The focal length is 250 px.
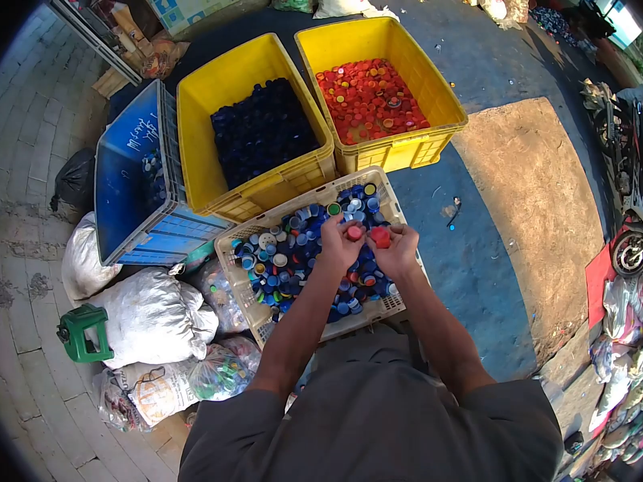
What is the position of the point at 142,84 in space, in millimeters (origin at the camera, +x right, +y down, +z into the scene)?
(-1855, -1584, 1611)

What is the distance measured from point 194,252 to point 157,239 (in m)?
0.640

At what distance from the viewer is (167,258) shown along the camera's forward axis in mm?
851

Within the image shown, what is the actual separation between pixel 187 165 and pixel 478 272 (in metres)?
1.546

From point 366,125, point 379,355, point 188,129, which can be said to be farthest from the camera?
point 366,125

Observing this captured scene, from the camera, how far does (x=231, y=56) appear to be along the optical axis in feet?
2.215

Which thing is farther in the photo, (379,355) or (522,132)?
(522,132)

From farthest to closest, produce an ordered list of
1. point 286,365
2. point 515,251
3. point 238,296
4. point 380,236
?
point 515,251, point 238,296, point 380,236, point 286,365

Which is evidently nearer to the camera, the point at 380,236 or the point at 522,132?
the point at 380,236

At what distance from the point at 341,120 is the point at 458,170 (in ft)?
2.879

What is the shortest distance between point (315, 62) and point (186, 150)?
70.1 cm

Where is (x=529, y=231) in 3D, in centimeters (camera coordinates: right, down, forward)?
(139.1, -6.7, 122.2)

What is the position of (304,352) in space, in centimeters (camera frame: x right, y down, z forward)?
(-3.0, 18.7, 38.4)

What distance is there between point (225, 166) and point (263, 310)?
0.557 m

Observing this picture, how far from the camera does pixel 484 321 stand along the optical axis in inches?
47.29

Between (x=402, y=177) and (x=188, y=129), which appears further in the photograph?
(x=402, y=177)

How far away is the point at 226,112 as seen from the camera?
0.943 meters

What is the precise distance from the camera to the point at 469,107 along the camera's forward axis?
4.523 feet

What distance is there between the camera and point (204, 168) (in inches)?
28.57

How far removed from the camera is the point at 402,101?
878 millimetres

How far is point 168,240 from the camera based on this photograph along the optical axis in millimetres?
734

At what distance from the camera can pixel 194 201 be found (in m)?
0.614

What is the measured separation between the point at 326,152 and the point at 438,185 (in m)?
1.033
